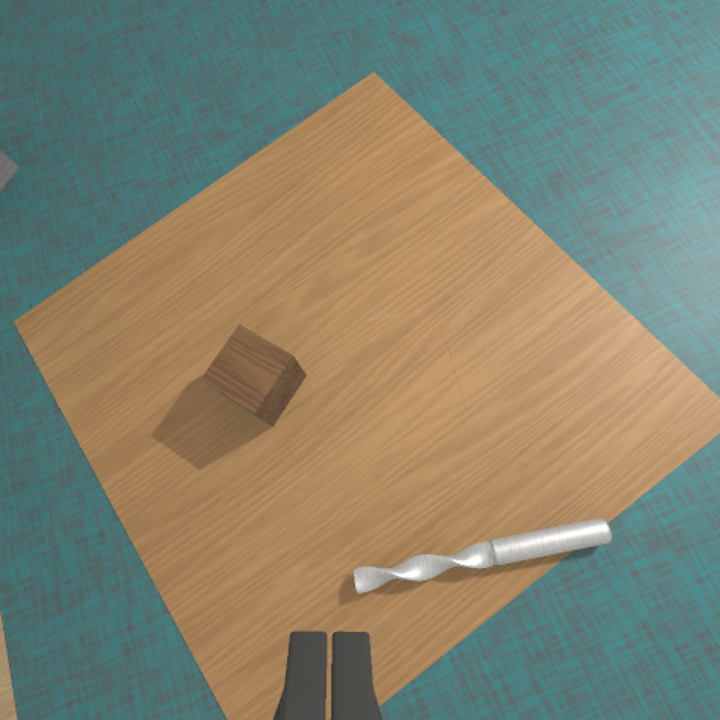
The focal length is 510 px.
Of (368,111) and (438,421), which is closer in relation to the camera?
(438,421)

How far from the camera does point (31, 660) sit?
0.250 metres

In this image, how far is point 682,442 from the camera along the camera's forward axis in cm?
25.3

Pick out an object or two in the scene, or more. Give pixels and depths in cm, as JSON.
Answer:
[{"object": "cube", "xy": [255, 374], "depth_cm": 25.1}]

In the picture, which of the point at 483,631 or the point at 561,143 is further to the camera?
the point at 561,143

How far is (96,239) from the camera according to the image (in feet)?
1.082

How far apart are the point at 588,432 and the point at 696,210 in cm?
14.4

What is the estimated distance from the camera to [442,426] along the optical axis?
0.878 feet

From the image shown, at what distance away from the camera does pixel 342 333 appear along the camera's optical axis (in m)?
0.290

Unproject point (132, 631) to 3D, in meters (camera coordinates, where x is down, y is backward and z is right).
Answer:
(0.138, -0.250, -0.116)

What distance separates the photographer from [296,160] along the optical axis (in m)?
0.332

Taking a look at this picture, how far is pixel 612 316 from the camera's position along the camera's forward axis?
27.8 cm

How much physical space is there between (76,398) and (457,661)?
250 mm

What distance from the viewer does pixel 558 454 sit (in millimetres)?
257

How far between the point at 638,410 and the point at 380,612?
16.4cm

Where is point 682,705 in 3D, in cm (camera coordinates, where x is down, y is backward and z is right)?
(15.0, -21.9, 14.0)

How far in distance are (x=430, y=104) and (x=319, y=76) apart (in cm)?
8.0

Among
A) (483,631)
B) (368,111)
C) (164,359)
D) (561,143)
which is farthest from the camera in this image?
(368,111)
